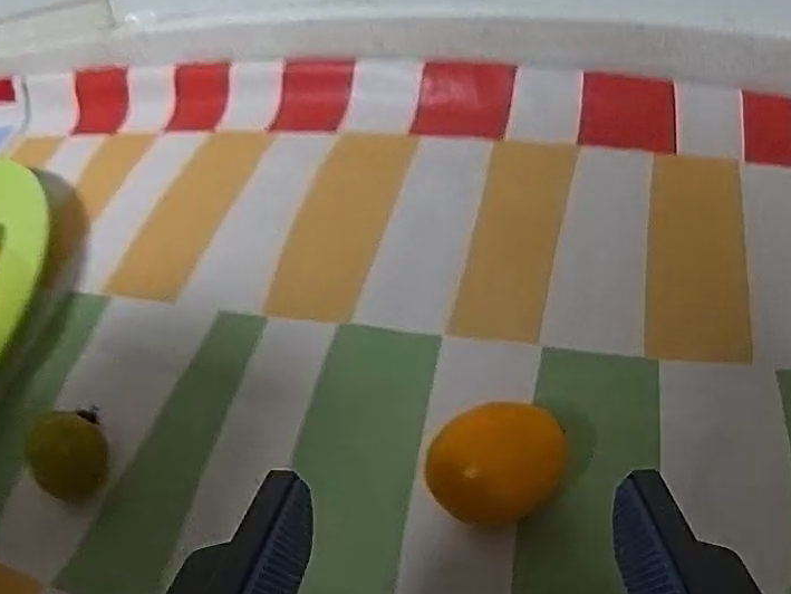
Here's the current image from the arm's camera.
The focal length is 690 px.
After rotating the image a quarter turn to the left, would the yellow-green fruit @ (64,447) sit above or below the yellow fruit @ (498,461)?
below
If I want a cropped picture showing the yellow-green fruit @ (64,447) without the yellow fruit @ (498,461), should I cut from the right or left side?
right
